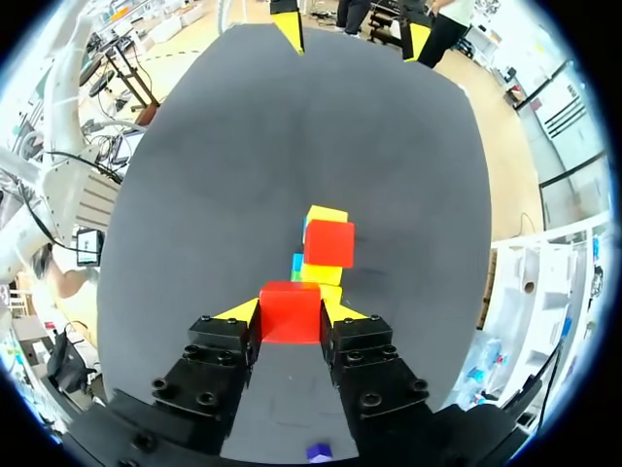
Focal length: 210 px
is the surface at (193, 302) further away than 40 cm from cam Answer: no
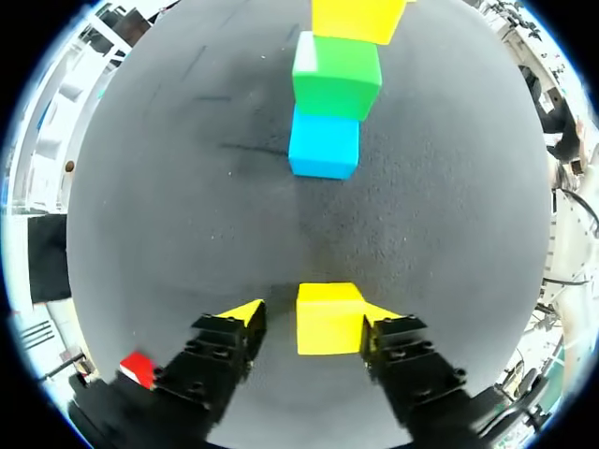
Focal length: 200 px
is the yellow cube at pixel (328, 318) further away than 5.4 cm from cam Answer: yes
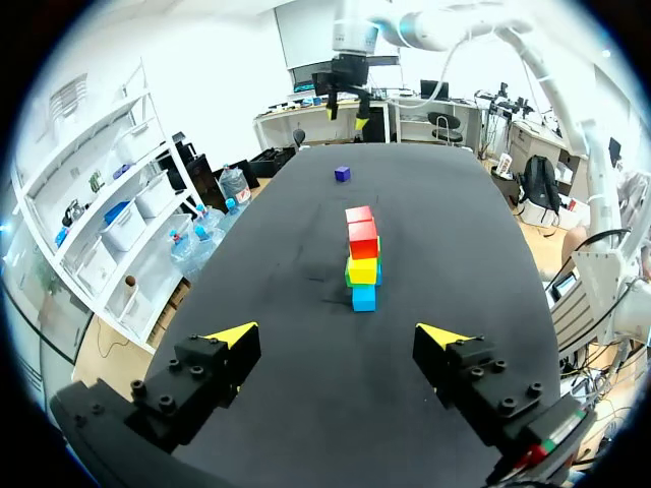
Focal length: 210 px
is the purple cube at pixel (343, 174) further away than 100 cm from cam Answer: no
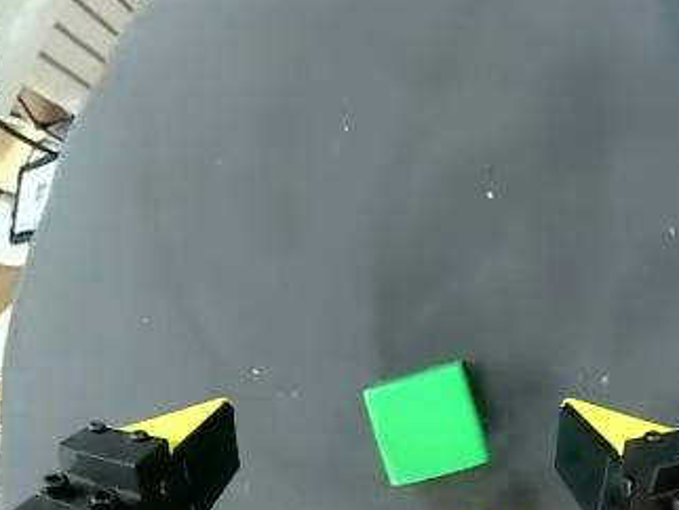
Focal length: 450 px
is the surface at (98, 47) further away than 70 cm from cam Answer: no
